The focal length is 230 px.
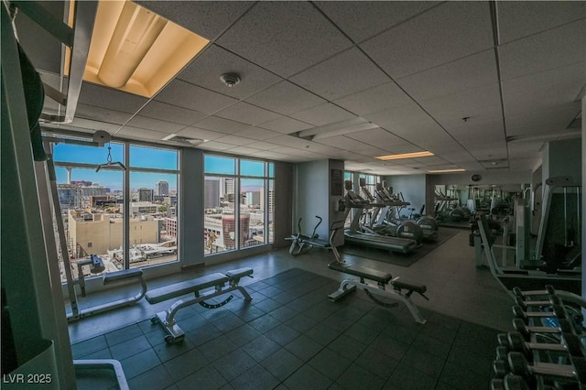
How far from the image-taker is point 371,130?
11.3 feet

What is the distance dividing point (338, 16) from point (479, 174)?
1268 centimetres

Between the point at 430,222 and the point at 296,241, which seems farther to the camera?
the point at 430,222

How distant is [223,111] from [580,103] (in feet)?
12.4

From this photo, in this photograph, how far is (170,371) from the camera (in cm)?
206

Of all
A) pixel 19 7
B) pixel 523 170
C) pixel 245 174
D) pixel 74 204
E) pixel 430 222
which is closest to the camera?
pixel 19 7

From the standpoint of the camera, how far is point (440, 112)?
2.65 metres

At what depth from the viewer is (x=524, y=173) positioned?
32.0 feet

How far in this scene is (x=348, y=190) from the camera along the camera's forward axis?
6008 millimetres

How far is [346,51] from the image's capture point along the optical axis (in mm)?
1521

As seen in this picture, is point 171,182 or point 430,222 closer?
point 171,182

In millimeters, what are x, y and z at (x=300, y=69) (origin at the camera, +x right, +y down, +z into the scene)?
(59, -961, 1733)

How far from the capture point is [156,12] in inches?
47.3

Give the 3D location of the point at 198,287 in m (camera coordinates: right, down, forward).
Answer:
(-1.22, 1.20, 2.92)

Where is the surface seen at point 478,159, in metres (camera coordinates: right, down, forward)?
(5.31, -1.01, 6.50)

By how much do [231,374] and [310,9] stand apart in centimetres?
277

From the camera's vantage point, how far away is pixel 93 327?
9.01 feet

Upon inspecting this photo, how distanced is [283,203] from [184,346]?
4.77 m

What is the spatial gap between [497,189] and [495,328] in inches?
496

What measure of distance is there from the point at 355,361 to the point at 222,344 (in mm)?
1369

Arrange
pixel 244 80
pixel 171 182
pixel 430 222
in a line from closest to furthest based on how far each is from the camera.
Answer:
pixel 244 80
pixel 171 182
pixel 430 222

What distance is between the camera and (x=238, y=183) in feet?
19.0

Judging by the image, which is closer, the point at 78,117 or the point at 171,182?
the point at 78,117
